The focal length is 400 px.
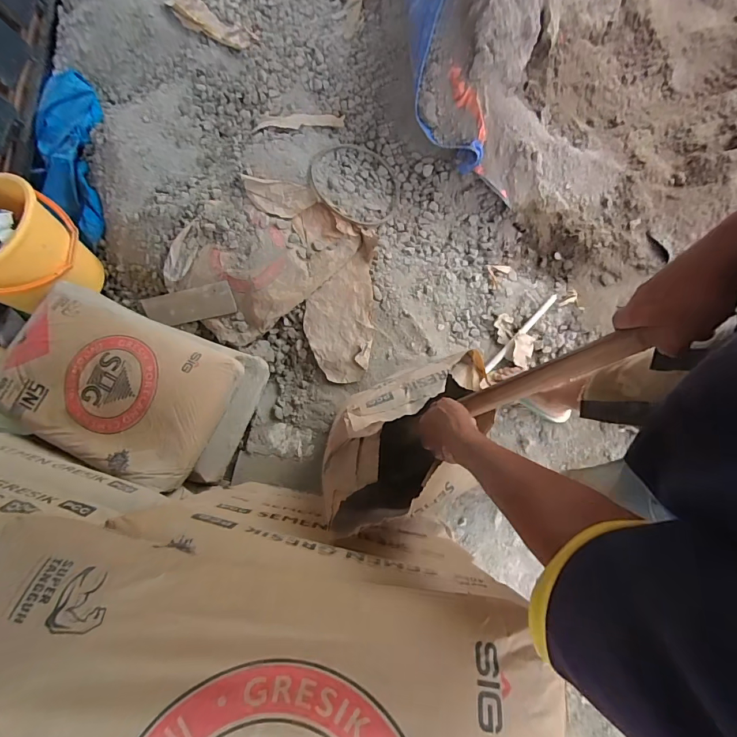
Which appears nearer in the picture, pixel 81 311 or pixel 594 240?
pixel 81 311

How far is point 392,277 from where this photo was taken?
126.2 centimetres

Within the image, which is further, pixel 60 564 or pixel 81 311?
pixel 81 311

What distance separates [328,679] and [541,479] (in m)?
0.247

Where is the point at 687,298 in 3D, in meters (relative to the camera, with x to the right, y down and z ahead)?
(0.271, -0.060, 0.343)

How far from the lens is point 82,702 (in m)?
0.315

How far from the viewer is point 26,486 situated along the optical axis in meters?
0.798

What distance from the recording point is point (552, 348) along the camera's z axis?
4.258 feet

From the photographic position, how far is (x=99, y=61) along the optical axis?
159.1 centimetres

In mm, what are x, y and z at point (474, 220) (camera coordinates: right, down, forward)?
(367, -515, 1399)

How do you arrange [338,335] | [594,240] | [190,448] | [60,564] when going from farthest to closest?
[594,240]
[338,335]
[190,448]
[60,564]

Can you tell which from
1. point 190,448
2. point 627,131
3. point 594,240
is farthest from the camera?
point 627,131

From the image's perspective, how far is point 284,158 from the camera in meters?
1.349

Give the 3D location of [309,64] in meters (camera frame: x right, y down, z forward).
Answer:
(-0.220, -1.130, 1.499)

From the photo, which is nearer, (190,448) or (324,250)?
(190,448)

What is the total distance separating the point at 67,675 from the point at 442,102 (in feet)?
4.850

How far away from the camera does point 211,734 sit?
1.006 feet

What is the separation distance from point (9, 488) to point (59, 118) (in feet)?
4.671

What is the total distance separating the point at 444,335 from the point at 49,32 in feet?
6.711

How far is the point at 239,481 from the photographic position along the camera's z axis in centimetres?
119.4

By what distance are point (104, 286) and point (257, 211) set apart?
686 mm

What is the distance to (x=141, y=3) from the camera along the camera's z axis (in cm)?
159.9

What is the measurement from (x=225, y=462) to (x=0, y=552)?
74.3 cm
